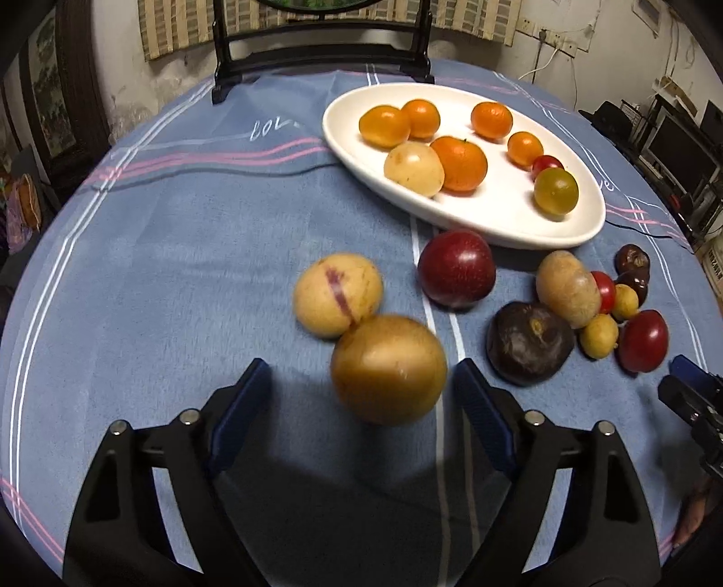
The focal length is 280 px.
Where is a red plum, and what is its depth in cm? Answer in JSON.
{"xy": [457, 269], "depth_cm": 11.7}
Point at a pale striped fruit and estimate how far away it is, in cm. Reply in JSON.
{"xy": [337, 294], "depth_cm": 10.5}
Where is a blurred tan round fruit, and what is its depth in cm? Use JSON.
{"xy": [389, 368], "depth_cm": 9.1}
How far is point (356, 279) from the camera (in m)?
0.109
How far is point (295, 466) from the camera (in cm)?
9.3
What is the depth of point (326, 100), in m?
0.274
